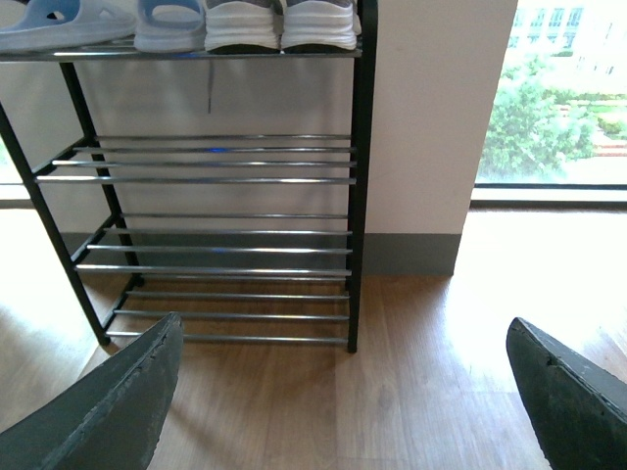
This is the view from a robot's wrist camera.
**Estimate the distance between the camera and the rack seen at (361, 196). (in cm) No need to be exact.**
58 cm or so.

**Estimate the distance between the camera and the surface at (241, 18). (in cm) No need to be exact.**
43 cm or so.

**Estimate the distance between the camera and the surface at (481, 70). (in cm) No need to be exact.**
67 cm or so.

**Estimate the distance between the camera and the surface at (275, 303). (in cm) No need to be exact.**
87 cm or so.

